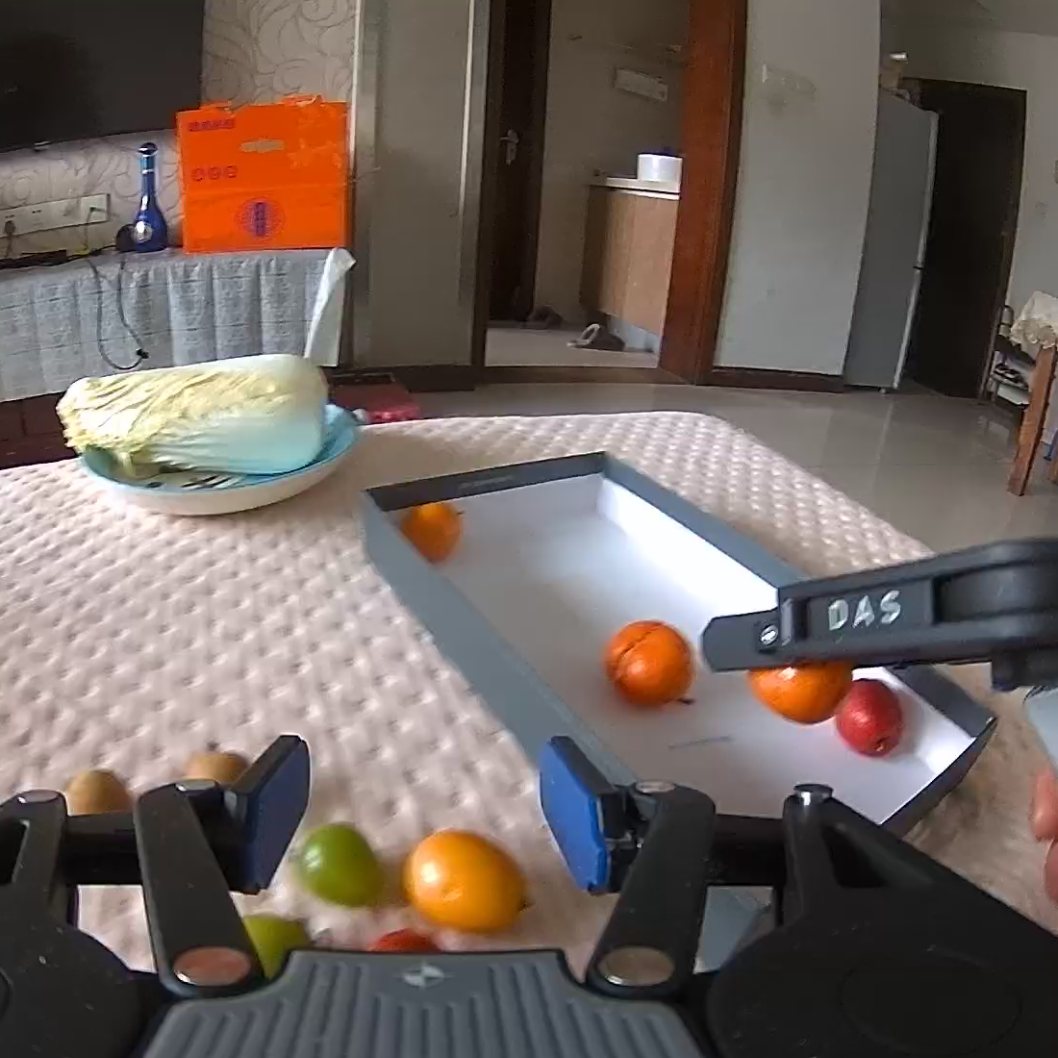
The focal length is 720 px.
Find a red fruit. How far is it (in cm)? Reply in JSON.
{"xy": [869, 717], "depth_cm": 26.4}
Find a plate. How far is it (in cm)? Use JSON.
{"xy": [200, 495], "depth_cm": 42.1}
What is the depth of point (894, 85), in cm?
207.1
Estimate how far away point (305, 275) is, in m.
1.617
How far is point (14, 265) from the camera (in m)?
1.634
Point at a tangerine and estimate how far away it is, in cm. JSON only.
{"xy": [430, 526], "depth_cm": 39.9}
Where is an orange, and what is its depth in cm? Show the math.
Location: (649, 665)
Edges: (649, 620), (649, 706)
Span in pixels = 706 - 620 = 86 px
Physical span ≈ 3.7 cm
Depth = focal length * physical span / span in pixels = 720 * 3.7 / 86 = 31.0 cm
